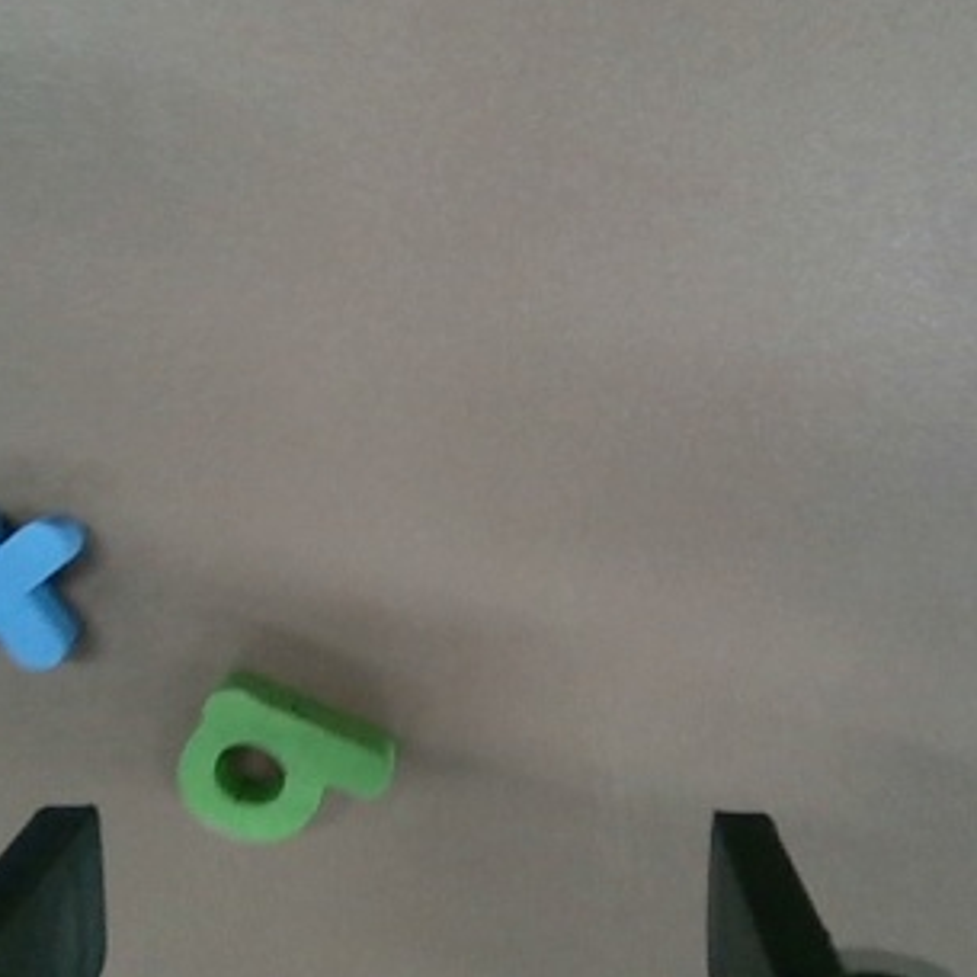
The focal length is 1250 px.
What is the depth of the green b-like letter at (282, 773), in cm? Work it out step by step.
Real span: about 2.5 cm
Opposite edges: (254, 840), (314, 702)
Apparent span = sqrt((314 - 254)^2 + (840 - 702)^2) = 150 px
Depth = focal length * real span / apparent span = 1250 * 2.5 / 150 = 20.8 cm
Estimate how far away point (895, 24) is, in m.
0.188
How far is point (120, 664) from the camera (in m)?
0.205
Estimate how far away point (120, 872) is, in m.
0.212
